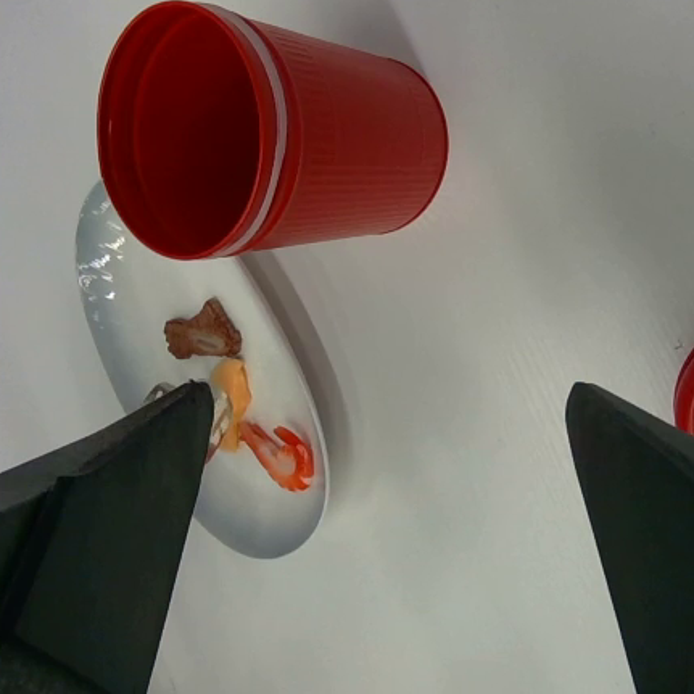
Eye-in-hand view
To close the horizontal gap between the orange shrimp and the gripper by moving only the gripper, should it be shifted right or left?
a) left
b) right

a) left

Which half, top or bottom, does the white oval plate at pixel x=136, y=290 occupy after the frame is given a three-quarter turn anticlockwise?
a) top
b) bottom

a) top

If the gripper must move toward the orange shrimp, should it shift left or right in the camera image?
a) left
b) right

a) left

Which way should the white oval plate at pixel x=136, y=290 slide to reach the nearer side edge of the photo, left or right?
a) left
b) right

a) left

